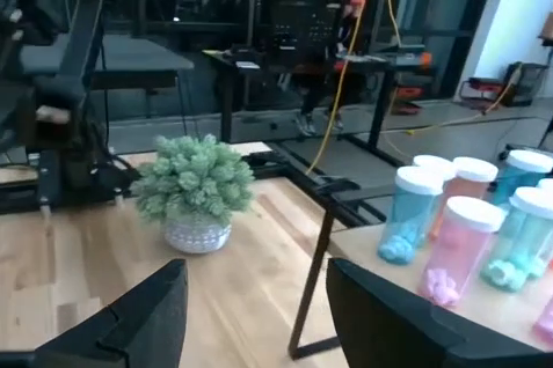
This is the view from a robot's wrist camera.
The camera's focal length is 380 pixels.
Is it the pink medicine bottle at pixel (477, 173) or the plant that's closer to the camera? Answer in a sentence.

The pink medicine bottle is the nearer one.

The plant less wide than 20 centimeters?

Yes.

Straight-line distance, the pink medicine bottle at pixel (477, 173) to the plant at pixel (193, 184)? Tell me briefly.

Around 26.5 centimeters.

